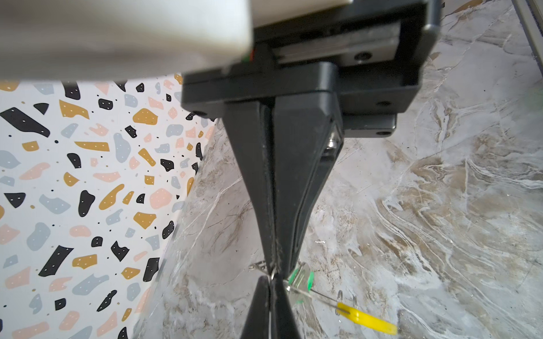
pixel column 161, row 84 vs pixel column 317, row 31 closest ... Pixel column 317, row 31.
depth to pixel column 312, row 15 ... 69mm.
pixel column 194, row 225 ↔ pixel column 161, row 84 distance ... 383mm.
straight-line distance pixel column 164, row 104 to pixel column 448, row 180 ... 662mm.
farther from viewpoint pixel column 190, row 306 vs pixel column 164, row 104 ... Pixel column 164, row 104.
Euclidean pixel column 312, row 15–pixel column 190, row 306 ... 506mm.
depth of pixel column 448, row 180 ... 303mm.
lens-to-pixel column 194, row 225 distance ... 509mm.
